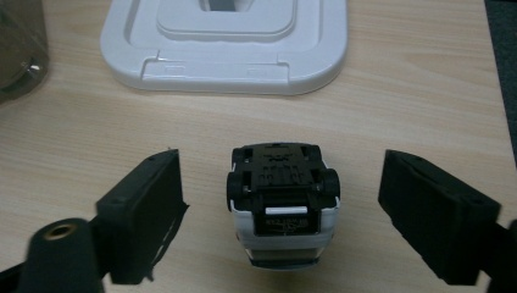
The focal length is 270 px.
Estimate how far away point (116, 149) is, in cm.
16.1
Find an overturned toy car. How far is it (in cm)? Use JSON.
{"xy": [282, 204], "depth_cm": 8.1}
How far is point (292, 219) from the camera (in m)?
0.086
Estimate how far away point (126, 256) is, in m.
0.063
